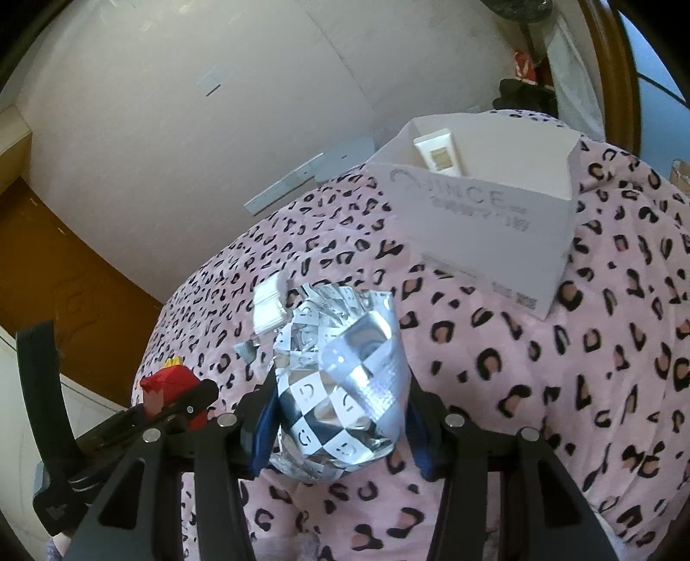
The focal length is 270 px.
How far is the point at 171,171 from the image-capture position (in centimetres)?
107.3

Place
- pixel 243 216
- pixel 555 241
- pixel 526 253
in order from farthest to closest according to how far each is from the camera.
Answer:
pixel 243 216 > pixel 526 253 > pixel 555 241

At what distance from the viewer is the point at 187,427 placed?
12.6cm

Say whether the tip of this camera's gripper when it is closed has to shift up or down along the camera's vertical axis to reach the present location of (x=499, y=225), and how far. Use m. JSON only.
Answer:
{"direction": "up", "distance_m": 0.094}

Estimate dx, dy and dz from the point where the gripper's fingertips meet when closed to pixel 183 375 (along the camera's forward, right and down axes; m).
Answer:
(0.042, -0.120, 0.022)

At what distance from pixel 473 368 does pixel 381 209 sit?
0.339 meters

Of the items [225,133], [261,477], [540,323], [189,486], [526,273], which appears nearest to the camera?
[526,273]

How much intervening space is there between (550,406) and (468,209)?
202 millimetres

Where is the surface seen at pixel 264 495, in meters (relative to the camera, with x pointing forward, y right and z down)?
(0.270, -0.100, 0.260)

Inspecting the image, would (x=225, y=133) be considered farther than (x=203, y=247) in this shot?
No

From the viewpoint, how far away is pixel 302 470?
0.092 meters

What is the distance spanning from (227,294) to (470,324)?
52.6 centimetres

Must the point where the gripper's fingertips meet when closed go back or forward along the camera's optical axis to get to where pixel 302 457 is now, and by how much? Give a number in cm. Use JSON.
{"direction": "back", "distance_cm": 4.0}

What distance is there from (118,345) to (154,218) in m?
0.890

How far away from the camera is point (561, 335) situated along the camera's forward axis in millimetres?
209

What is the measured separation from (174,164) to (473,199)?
1.431m

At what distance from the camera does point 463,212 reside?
0.199 meters

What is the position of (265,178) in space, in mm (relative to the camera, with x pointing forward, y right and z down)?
(1216, -375, -612)

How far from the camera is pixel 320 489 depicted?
0.237 m

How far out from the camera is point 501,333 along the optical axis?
0.243 m

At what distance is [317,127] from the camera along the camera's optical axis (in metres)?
1.045

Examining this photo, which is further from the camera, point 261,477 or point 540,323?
point 261,477

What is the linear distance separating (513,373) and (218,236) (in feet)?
5.191

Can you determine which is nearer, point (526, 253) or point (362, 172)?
point (526, 253)

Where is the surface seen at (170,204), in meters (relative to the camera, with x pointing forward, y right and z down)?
(1.214, -0.955, -0.533)

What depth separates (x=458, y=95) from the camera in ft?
2.997

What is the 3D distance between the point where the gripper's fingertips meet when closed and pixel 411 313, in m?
0.204
